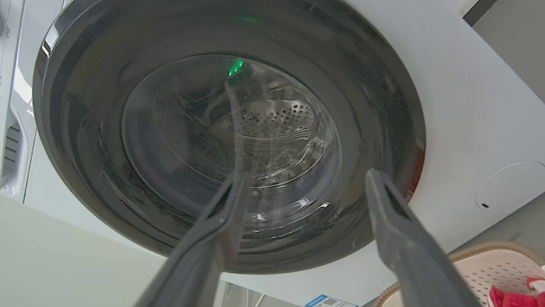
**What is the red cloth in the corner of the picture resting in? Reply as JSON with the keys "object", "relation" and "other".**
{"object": "red cloth", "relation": "in", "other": "pink basket"}

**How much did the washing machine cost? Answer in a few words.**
Can't tell from the photo.

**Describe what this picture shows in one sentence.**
A gripper's two grey fingers reach toward the round, dark-rimmed glass door of a white front-loading washing machine, with a pink basket holding red cloth nearby.

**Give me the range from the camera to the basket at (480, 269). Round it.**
0.40 meters

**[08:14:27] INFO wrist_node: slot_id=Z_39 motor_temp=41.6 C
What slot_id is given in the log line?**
The slot_id in the log line is Z_39.

